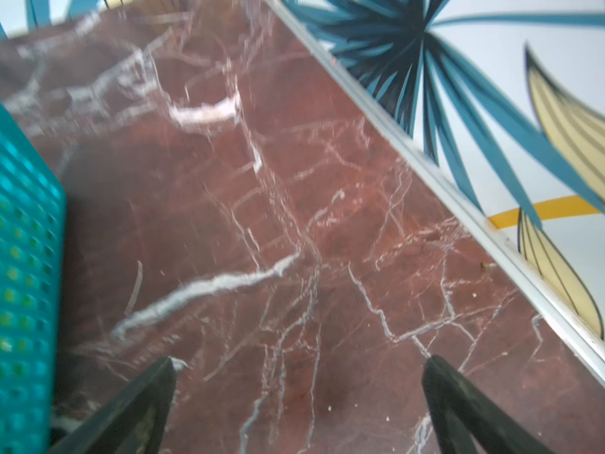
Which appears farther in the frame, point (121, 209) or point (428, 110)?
point (428, 110)

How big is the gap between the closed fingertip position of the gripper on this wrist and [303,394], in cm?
7.7

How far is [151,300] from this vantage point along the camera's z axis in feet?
0.56

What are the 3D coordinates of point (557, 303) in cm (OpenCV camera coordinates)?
(18.8, 5.3, 19.2)

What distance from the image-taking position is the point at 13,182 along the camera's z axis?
0.14 metres

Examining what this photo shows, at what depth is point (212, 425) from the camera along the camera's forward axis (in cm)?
14.9

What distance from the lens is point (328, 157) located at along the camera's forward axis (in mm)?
224

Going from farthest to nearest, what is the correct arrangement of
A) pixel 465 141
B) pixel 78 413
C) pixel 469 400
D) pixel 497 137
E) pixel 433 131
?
pixel 433 131
pixel 465 141
pixel 497 137
pixel 78 413
pixel 469 400

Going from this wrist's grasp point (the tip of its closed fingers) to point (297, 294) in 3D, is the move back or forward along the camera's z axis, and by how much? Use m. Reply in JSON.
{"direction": "forward", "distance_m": 0.083}

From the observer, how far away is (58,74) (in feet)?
0.80

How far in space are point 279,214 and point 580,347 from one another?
22.6 centimetres

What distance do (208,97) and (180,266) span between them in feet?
0.51

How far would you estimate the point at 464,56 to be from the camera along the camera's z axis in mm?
194

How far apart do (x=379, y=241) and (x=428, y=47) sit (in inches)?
6.27

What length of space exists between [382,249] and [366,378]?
8.2 centimetres

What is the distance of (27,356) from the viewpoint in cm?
13.2

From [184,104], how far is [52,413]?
9.07 inches

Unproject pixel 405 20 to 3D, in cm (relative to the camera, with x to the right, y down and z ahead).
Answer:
(9.0, -16.8, 22.0)

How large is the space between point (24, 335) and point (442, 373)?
0.651ft

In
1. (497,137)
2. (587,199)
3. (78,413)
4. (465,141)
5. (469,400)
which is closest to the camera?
(469,400)

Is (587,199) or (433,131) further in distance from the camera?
(433,131)

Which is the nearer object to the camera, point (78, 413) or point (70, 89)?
point (78, 413)

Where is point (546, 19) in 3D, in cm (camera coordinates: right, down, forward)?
(14.1, -11.2, 14.8)

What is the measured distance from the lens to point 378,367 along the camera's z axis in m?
0.17

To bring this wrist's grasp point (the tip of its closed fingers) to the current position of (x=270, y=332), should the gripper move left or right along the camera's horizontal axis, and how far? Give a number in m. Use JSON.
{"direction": "left", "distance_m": 0.020}

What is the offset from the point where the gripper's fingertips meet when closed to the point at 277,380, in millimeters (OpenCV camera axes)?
(-14, 40, 63)

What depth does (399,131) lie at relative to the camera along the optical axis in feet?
0.89
